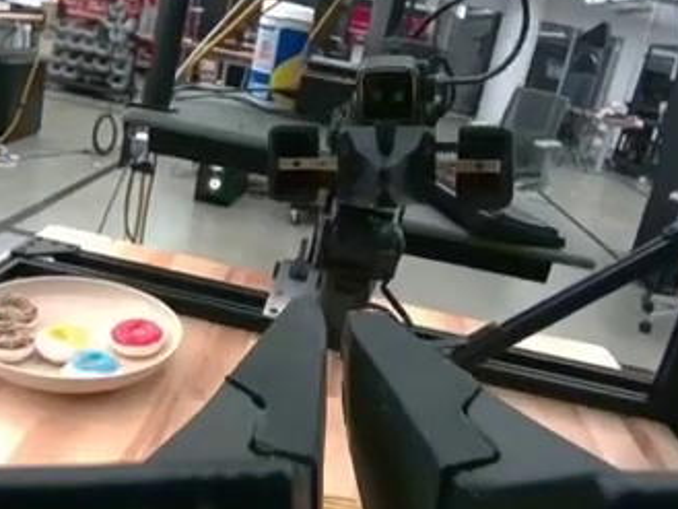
**Question:** For this image, is the spot at pixel x=629, y=120 less than 400 in away from the camera? Answer yes or no.
**Answer:** yes

**Question:** Less than 400 in from the camera: is that where the spot at pixel x=613, y=176 is? Answer yes or no.
**Answer:** yes

**Question:** the camera and the spot at pixel x=147, y=106 more than 18 in apart? Answer yes or no.
**Answer:** yes

**Question:** the depth at the spot at pixel x=462, y=380 in inches? Just the number.
**Answer:** 3.1

**Question:** Find the depth of the spot at pixel x=316, y=382. Report lengths in inches. Just the number.
**Answer:** 3.0

**Question:** So how far away from us is the spot at pixel x=306, y=104 in this picture in inches? Just the number.
**Answer:** 50.4

**Question:** How far does the spot at pixel x=306, y=104 sit from the spot at pixel x=462, y=380 in inches? Just the number.
**Answer:** 48.9

**Question:** How far is the spot at pixel x=165, y=34 from where the picture was taken in inches? Just the number.
**Answer:** 39.4

